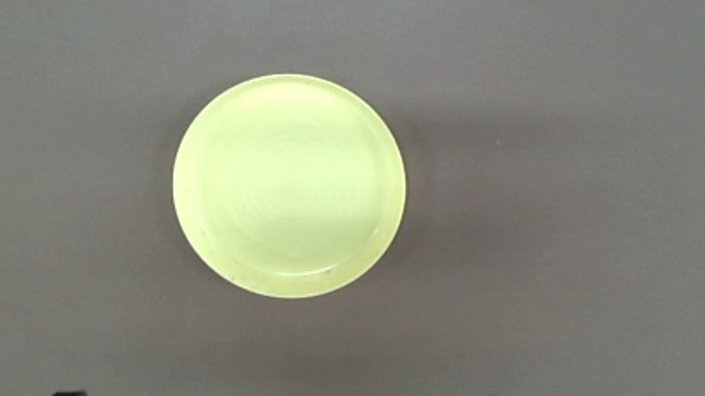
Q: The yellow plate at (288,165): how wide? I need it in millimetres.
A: About 183 millimetres across.
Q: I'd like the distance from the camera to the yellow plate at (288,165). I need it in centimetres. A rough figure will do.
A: That's 54 centimetres.
